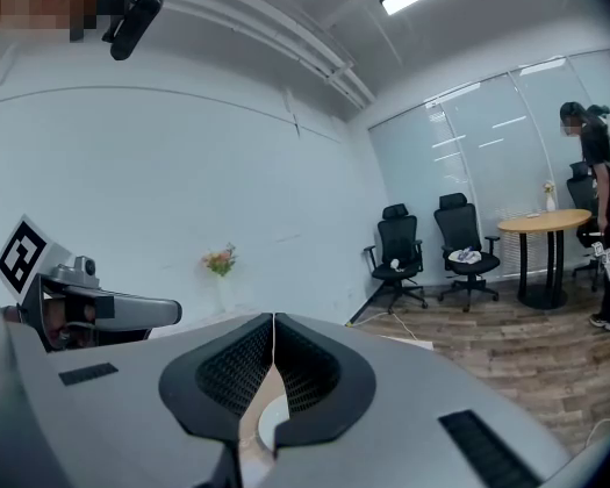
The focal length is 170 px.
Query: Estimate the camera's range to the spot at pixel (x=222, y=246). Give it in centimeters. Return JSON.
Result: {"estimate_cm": 92.5}
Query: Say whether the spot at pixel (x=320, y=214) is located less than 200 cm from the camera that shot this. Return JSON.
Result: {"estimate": true}
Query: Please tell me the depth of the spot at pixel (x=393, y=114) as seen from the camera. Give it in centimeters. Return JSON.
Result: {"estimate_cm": 201.5}
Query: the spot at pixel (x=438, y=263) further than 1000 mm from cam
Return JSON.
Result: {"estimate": true}
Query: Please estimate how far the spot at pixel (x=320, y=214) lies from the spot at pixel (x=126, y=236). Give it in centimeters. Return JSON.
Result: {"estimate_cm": 143.7}
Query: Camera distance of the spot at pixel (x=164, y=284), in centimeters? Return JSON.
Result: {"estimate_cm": 68.5}
